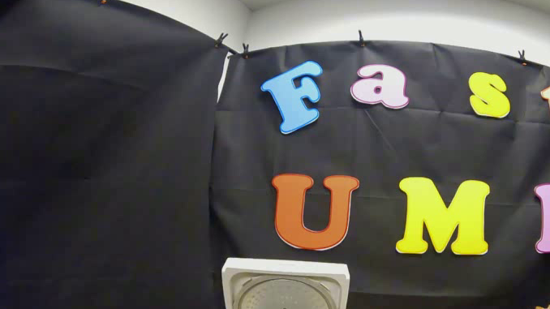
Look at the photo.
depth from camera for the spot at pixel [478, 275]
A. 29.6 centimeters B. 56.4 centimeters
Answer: B
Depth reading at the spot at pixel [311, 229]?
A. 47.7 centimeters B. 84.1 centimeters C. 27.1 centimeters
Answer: B
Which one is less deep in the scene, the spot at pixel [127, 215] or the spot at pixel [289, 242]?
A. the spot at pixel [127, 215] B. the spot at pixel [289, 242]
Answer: A
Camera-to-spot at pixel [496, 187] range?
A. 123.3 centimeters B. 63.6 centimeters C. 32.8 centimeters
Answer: B
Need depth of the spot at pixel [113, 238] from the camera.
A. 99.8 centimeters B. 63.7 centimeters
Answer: B
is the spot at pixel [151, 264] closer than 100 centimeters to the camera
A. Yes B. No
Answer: A
